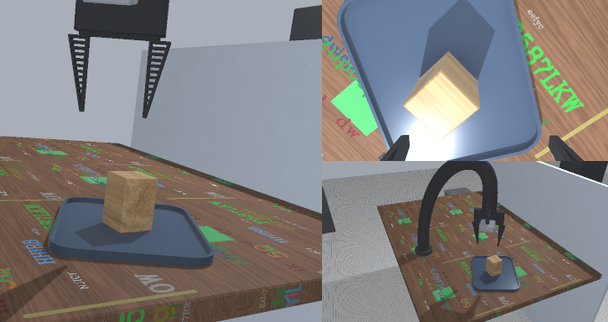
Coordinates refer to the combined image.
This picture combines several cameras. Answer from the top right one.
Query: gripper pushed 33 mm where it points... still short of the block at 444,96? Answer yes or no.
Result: Yes.
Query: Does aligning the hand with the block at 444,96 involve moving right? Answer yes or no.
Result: No.
